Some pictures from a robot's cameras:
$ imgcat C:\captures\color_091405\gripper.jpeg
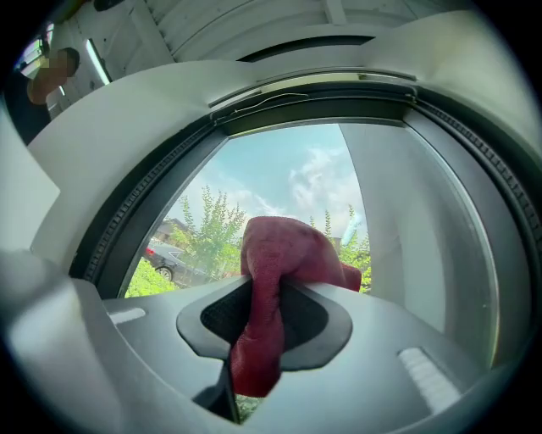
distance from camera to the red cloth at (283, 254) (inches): 3.9
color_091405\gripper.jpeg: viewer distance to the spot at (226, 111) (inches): 14.9
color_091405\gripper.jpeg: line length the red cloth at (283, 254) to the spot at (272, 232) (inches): 0.8
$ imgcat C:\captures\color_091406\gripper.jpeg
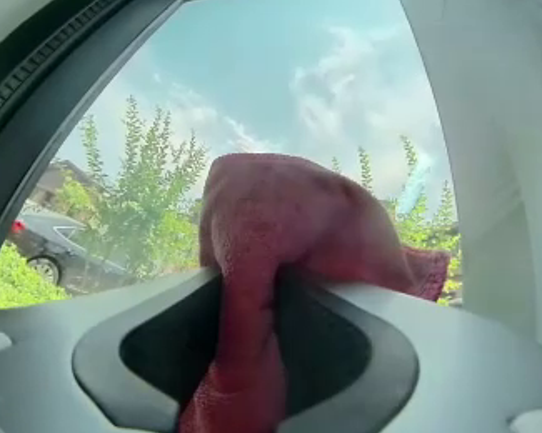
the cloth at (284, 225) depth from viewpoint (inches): 4.1
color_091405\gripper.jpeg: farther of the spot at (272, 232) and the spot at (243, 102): spot at (243, 102)
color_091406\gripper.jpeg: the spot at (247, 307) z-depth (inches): 4.2
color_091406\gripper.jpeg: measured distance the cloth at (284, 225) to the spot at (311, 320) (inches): 1.5
